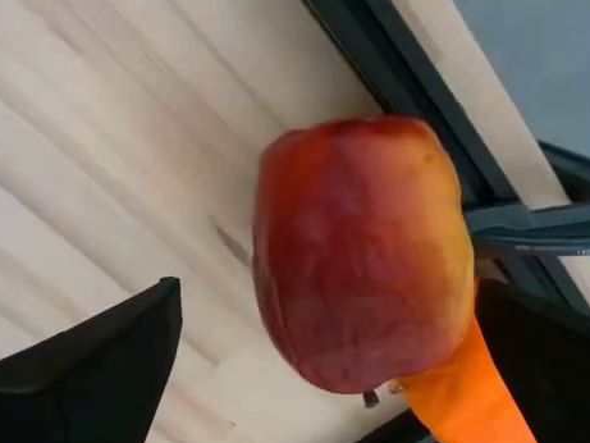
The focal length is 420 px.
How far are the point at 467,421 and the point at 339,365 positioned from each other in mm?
64

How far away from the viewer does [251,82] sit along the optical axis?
0.159m

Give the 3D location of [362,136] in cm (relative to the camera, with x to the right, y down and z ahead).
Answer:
(2.0, -2.5, 12.1)

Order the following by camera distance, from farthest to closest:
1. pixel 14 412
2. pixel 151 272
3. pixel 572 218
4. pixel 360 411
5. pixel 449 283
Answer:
pixel 360 411 → pixel 151 272 → pixel 572 218 → pixel 449 283 → pixel 14 412

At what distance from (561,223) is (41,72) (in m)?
0.202

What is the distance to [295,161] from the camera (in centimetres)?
12.4

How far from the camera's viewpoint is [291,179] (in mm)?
123

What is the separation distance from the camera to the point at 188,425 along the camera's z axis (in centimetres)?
22.1

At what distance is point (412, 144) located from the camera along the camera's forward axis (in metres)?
0.121

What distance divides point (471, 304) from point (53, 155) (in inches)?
6.37

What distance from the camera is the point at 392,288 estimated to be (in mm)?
116

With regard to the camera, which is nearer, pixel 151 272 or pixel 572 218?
pixel 572 218

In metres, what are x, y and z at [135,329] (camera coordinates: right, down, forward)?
(-0.030, 0.020, 0.077)

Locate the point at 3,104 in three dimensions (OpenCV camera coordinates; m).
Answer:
(-0.109, -0.044, 0.154)

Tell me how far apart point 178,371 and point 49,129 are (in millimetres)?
126

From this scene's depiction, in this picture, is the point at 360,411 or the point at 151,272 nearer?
the point at 151,272

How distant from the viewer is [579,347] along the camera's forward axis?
0.074 m

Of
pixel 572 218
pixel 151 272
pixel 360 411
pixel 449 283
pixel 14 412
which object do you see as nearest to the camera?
pixel 14 412

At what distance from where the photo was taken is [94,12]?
0.478 feet

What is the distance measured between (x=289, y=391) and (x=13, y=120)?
0.177 metres

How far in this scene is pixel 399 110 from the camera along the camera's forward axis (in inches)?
5.98

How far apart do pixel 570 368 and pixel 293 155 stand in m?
0.086

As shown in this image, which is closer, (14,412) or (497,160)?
(14,412)
